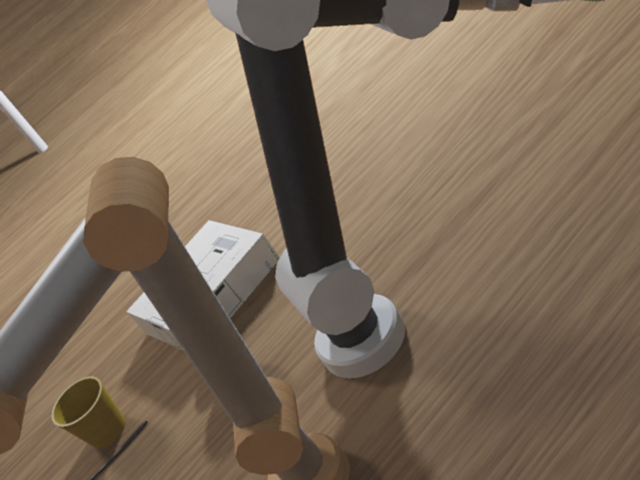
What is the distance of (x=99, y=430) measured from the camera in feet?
4.183

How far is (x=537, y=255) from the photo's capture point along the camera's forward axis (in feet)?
3.808

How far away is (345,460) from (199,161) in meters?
0.911

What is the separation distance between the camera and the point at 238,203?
1.617 m

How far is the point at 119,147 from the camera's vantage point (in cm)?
204.9

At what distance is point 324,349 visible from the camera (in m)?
1.174

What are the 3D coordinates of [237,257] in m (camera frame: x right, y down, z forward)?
(-0.129, 0.027, 1.384)

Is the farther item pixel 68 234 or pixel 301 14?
pixel 68 234

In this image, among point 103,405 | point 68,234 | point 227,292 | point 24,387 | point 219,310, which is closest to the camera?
point 24,387

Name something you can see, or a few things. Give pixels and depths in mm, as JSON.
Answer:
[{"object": "cup", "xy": [96, 421], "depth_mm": 1264}]

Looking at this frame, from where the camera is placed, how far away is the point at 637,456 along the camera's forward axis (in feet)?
2.931

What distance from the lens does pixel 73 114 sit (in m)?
2.344

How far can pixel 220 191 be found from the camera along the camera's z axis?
5.510ft

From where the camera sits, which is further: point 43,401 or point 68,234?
point 68,234

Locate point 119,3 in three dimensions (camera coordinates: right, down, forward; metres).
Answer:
(-0.648, -0.765, 2.862)

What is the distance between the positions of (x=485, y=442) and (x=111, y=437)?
580 millimetres

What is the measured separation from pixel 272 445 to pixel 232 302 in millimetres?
443

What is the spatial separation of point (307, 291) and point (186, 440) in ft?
1.043
